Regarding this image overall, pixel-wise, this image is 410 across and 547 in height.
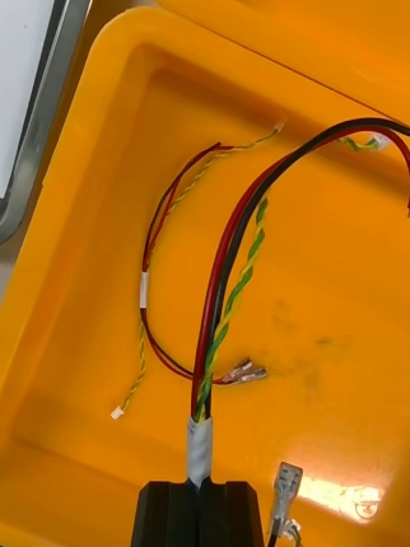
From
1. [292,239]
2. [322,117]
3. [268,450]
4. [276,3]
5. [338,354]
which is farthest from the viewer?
[268,450]

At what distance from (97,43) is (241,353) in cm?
20.3

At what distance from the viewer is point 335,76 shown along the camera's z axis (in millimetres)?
216

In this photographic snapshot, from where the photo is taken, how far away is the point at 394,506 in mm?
364

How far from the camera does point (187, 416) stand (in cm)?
34.3

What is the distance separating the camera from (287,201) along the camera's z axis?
29.8cm

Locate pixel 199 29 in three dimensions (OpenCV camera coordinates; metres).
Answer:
(-0.002, -0.105, 0.211)

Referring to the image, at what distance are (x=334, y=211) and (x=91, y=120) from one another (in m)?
0.153

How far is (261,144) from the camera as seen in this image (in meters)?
0.288

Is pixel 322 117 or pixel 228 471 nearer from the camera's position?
pixel 322 117

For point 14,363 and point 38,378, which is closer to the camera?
point 14,363

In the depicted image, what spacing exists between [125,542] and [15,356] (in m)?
0.146

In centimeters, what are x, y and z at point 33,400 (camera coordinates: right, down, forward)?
(-11.6, 8.6, 34.2)

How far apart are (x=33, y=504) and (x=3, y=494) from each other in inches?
0.78

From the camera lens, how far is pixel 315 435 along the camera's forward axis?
0.346 m

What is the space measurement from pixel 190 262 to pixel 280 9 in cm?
15.2

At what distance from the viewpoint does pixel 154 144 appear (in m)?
0.289

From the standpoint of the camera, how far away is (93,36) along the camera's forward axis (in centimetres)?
27.3

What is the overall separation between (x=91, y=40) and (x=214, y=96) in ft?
0.247

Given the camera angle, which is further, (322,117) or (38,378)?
(38,378)

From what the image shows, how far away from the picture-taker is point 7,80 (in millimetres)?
279

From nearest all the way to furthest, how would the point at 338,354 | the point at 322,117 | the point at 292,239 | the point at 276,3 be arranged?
the point at 322,117, the point at 276,3, the point at 292,239, the point at 338,354

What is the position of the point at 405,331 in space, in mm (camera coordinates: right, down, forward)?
(128, 37, 323)
